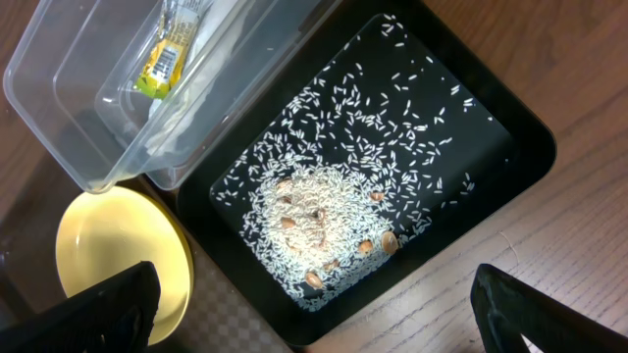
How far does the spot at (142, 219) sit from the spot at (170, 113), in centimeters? around 17.3cm
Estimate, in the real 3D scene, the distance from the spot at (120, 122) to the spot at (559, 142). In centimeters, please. around 38.7cm
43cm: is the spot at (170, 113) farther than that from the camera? no
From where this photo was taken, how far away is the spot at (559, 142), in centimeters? around 23.9cm
